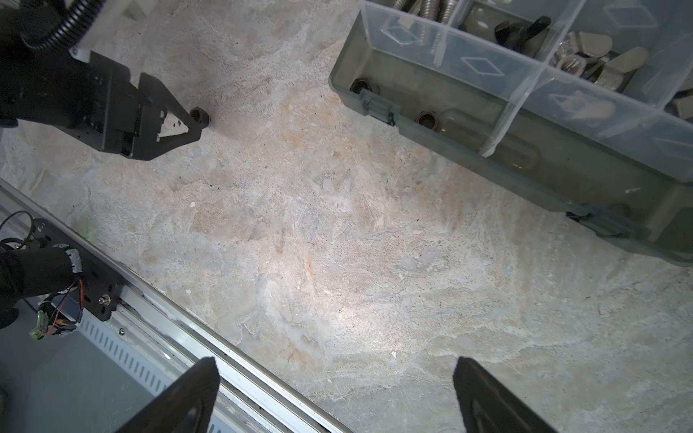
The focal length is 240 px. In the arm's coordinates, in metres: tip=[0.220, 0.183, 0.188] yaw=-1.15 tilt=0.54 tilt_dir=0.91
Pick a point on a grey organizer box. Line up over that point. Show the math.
Grey organizer box: at (549, 160)
Spot straight below the gripper: (376, 282)
Error right in the image ≈ 0.156 m
Error up in the image ≈ 0.110 m
Image right, in the arm's axes = (cos(yaw), sin(yaw)) = (cos(-1.15), sin(-1.15)) = (0.408, -0.913)
Image up, in the arm's axes = (-sin(yaw), cos(yaw)) = (0.913, 0.408)
Move = error right × image right + error up × image up = 0.156 × (0.408, -0.913) + 0.110 × (0.913, 0.408) = (0.164, -0.098) m
Target = tip + move = (0.220, 0.183) + (0.164, -0.098) = (0.384, 0.085) m
Distance to move = √(0.164² + (-0.098)²) = 0.191 m
Lined up already (within 0.02 m)? 0.191 ≥ 0.02, so no
